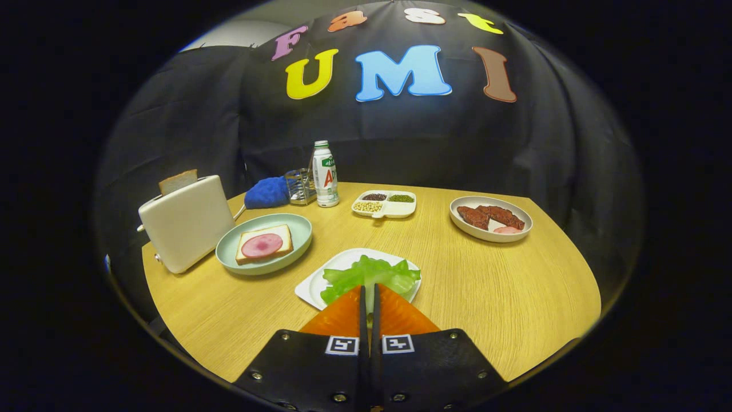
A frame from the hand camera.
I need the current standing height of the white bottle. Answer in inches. 8.1 in
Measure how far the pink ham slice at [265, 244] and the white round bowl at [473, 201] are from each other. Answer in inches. 20.4 in
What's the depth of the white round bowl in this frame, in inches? 18.4 in
